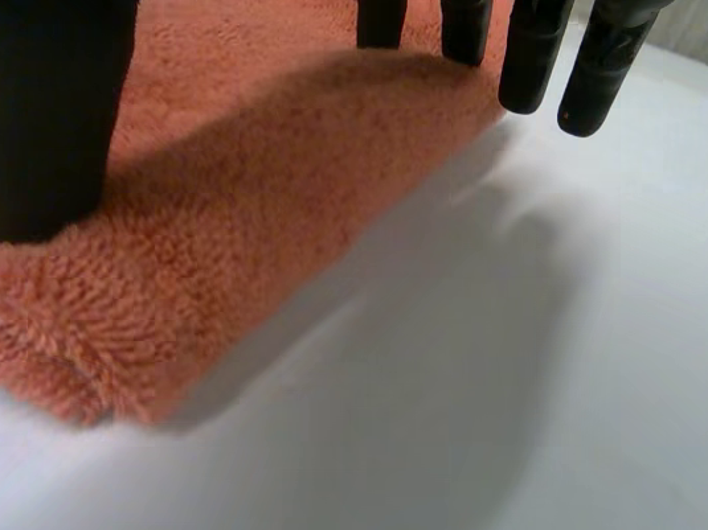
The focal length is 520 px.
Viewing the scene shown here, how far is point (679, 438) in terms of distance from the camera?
19.9 cm

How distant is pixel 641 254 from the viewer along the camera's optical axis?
27.1 centimetres

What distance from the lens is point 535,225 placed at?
273 mm

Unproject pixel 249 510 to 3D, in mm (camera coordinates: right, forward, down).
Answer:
(-32, 161, 75)

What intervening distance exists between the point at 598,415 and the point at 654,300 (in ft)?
0.27

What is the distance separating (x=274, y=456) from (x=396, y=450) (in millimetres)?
41

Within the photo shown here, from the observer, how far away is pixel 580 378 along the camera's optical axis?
212mm

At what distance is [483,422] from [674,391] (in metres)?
0.09

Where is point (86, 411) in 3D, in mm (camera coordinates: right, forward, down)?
(-85, 168, 47)

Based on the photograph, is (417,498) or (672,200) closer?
(417,498)

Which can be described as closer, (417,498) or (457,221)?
(417,498)

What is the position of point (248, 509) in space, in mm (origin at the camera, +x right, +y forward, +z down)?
(-32, 161, 75)

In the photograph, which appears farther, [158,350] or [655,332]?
[655,332]

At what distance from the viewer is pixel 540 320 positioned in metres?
0.23

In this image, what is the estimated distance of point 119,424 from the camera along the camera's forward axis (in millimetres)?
172

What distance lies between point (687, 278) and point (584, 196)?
0.228 feet

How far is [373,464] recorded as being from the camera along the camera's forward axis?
17.6cm

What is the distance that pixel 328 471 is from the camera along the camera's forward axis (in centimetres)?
17.3

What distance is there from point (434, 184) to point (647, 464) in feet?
0.53

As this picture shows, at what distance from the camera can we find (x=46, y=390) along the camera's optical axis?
0.545 ft

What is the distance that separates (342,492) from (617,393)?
119mm
